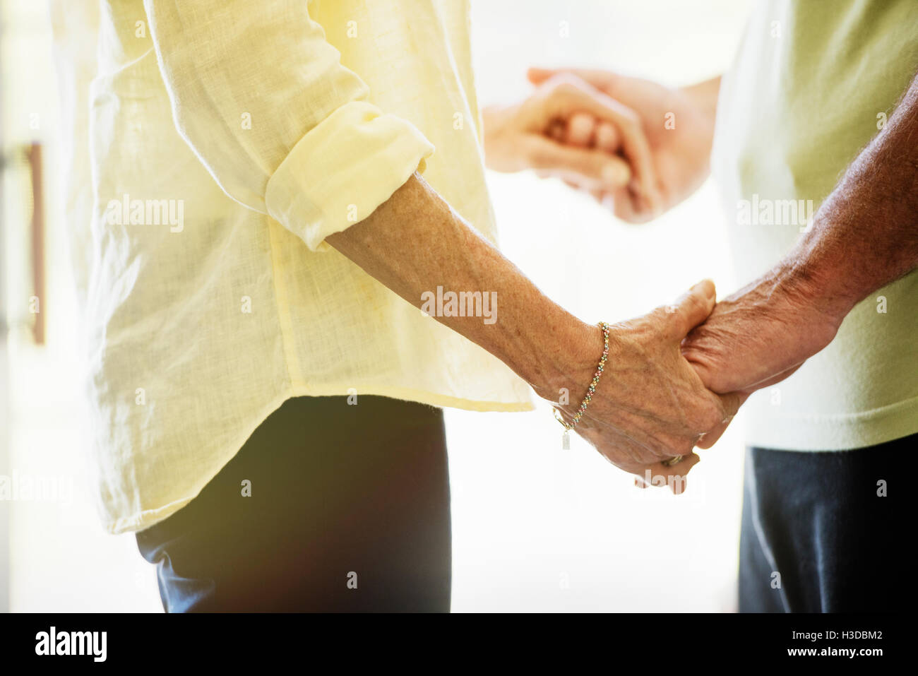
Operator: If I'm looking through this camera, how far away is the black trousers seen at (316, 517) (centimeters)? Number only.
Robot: 65.4
